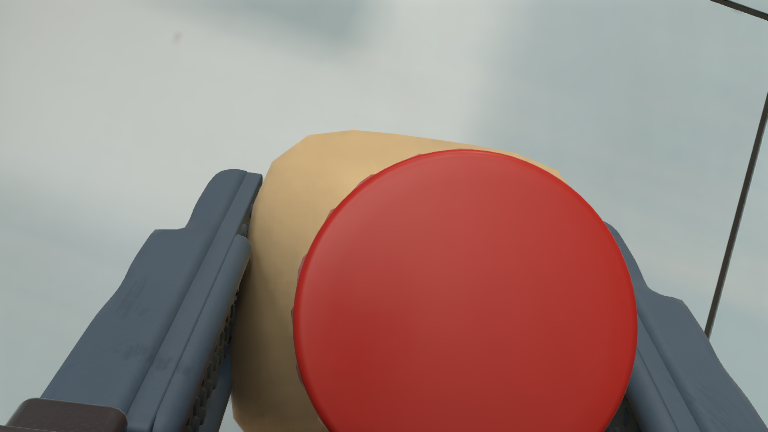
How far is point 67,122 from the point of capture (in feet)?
0.892

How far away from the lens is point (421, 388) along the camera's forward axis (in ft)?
0.236

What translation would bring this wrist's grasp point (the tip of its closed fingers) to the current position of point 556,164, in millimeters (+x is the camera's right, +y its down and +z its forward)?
(68, -29, 130)

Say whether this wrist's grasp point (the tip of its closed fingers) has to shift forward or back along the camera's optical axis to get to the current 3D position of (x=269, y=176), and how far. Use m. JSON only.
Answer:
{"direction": "back", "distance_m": 0.028}

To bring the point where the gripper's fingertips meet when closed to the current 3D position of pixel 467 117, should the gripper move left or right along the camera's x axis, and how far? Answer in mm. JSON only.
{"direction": "right", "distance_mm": 30}

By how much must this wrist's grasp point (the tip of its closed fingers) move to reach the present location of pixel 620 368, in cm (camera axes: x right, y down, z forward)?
(2.0, 0.9, -8.0)

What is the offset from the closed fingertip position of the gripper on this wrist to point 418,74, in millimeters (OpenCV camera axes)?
(9, -68, 130)

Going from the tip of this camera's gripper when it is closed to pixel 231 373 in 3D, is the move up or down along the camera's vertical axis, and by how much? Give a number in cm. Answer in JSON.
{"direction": "down", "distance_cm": 2.1}

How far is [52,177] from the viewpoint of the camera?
0.269 metres

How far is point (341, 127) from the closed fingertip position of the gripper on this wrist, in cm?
13.5

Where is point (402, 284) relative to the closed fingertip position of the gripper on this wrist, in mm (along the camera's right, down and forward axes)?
(-4, 0, -80)

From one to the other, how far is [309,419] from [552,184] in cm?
5.9

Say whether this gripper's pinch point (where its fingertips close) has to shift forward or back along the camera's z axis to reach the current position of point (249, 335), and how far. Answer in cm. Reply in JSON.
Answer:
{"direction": "back", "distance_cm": 3.6}

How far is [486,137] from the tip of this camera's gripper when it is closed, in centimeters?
14.1

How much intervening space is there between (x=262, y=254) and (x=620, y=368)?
0.217ft

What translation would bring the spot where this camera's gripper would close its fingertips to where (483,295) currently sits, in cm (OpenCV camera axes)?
(0.5, 0.1, -8.0)

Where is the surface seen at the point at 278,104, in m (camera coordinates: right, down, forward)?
(-0.044, -0.047, 0.278)

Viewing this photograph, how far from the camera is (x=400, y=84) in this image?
283 mm

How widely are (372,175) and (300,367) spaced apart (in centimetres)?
2.3

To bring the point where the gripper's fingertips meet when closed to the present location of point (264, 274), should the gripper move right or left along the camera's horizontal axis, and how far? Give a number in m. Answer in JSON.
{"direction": "left", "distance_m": 0.027}
